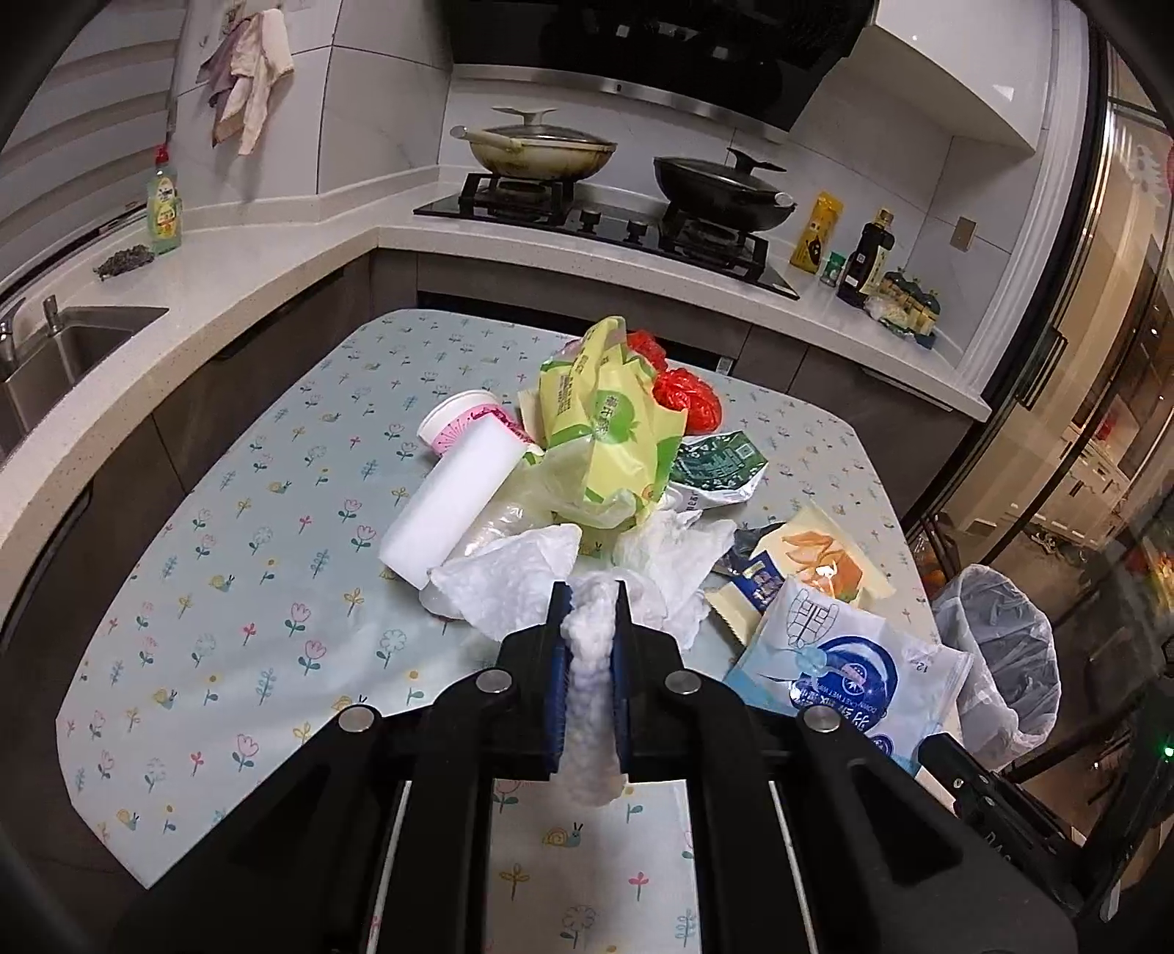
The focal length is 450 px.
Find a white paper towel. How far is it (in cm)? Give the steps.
Position in the image: (450, 498)
Opposite edges: (395, 572), (505, 425)
Apparent size = √((505 − 395)² + (572 − 425)²) = 184 px
Real size ≈ 9.9 cm
Distance from the camera = focal length × real size / apparent size = 450 × 9.9 / 184 = 24.2 cm
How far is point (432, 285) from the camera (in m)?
0.720
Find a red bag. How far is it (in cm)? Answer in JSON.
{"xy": [679, 389], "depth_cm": 43.2}
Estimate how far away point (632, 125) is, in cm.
92.4
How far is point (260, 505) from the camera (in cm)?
28.8
